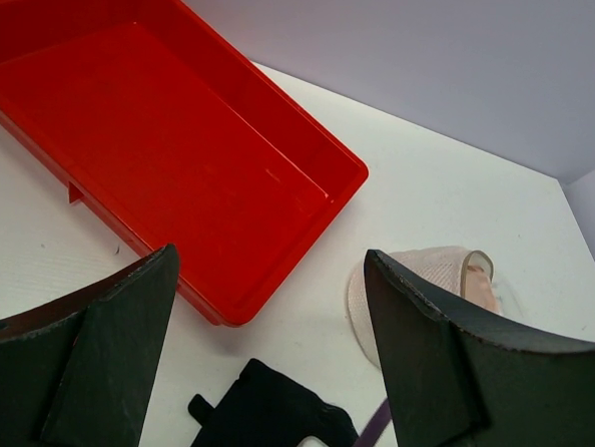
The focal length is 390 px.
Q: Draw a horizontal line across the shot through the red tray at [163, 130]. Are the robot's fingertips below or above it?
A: Below.
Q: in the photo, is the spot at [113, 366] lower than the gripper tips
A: Yes.
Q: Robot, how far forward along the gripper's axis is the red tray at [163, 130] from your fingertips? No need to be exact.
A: Around 32 cm.
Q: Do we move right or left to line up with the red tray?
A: Left.
